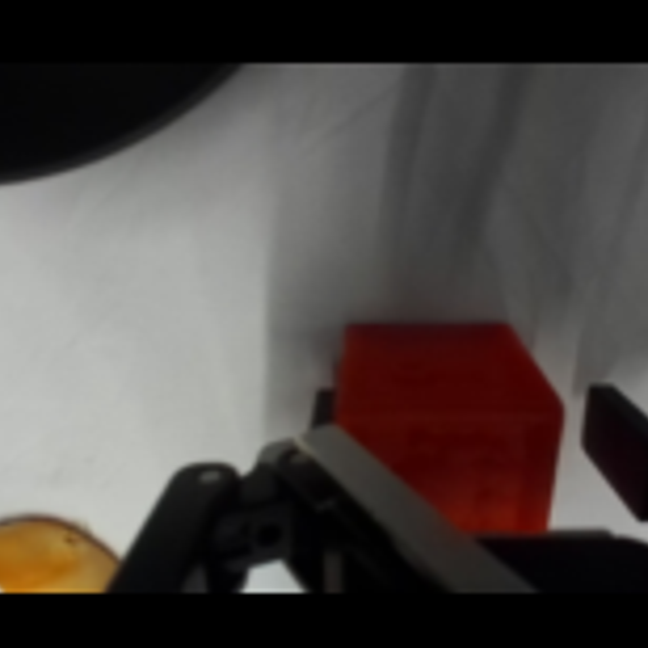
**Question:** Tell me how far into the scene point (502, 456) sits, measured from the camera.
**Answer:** 4.6 in

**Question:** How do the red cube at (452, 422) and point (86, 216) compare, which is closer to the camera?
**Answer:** the red cube at (452, 422)

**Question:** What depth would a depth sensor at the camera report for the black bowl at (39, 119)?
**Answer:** 4.4 in

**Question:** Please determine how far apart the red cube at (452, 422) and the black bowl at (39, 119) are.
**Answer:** 4.3 in

